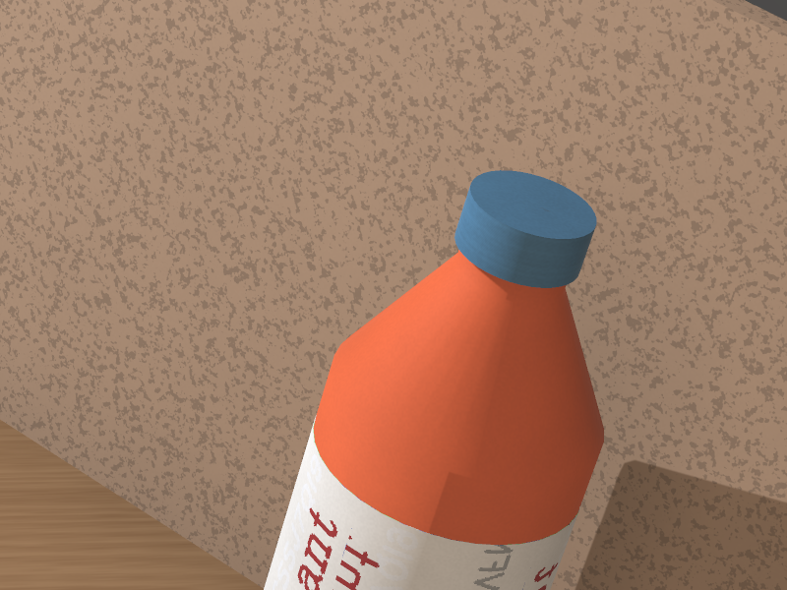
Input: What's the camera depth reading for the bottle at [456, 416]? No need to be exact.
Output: 60cm.
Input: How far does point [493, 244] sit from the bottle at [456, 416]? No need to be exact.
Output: 4cm.
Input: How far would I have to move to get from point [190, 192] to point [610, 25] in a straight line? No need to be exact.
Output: 14cm.
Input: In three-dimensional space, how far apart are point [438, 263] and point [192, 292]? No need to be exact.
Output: 8cm.
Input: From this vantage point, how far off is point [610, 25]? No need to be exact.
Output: 64cm.
